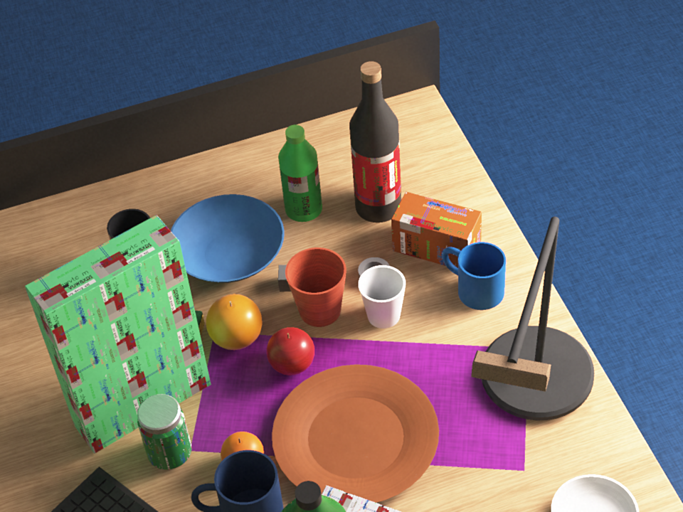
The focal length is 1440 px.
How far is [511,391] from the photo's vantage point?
6.848ft

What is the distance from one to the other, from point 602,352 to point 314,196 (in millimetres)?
1180

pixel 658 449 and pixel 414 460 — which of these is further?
pixel 658 449

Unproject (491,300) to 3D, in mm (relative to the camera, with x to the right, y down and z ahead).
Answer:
(229, 68, 2195)

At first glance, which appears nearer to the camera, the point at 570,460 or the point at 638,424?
the point at 570,460

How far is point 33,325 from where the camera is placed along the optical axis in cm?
224.1

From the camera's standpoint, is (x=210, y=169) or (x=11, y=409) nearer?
(x=11, y=409)

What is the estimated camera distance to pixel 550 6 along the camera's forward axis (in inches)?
159.00

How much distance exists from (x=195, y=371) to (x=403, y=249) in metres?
0.401

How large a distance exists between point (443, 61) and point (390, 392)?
196.1cm

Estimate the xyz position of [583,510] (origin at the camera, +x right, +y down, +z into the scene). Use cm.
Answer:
(32.9, 34.8, 197.0)

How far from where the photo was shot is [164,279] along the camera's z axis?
1.930m

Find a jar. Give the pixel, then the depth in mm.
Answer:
(163, 432), 1982 mm

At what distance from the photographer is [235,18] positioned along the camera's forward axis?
4.085m

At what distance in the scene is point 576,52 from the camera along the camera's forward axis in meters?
3.909

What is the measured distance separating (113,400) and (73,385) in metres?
0.091

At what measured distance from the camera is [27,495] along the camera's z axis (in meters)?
2.042

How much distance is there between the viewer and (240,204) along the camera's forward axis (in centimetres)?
234.0
